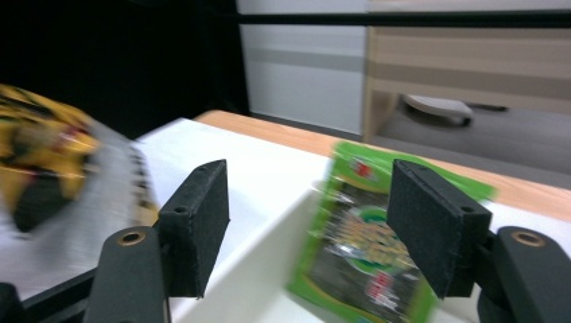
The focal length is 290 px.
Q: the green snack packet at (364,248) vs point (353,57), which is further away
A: point (353,57)
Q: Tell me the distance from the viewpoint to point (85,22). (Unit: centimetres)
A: about 111.8 cm
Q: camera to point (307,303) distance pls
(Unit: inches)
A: about 9.9 in
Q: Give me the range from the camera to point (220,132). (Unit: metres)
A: about 0.545 m
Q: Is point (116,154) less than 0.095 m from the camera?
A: no
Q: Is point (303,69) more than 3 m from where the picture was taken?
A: no
